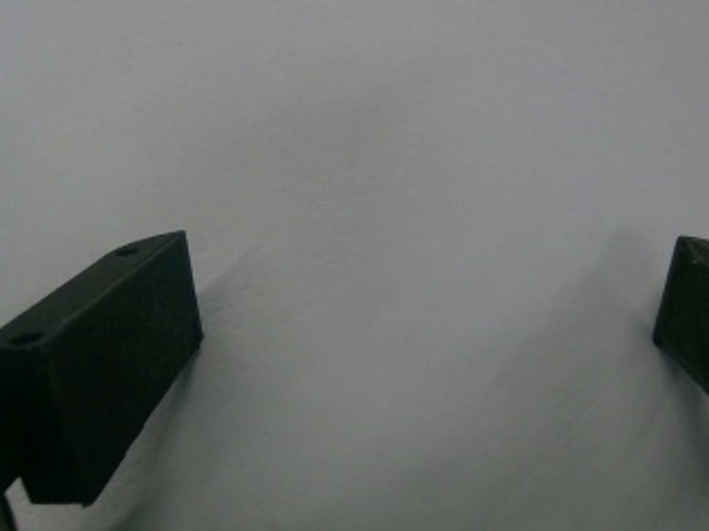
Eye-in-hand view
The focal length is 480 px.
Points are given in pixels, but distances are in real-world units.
Question: What's the straight distance from the spot at <331, 78> over to the spot at <198, 215>? Roughly is fine. Write numbers in words.
Answer: fifty millimetres

Question: What's the straight distance from the spot at <278, 45> over to the spot at <382, 109>? Roughly is fine. Write numbers in words.
Answer: thirty-six millimetres

Question: What's the straight distance from the spot at <665, 147> over to the spot at <275, 368>? Roughly is fine. Write numbers in words.
Answer: one hundred six millimetres

Question: Depth check: is the spot at <331, 78> in front of the spot at <406, 266> from the camera's point of view? Return a boolean.
Answer: false

Question: which of the spot at <275, 368> and the spot at <278, 45> does the camera see from farther away
Answer: the spot at <278, 45>

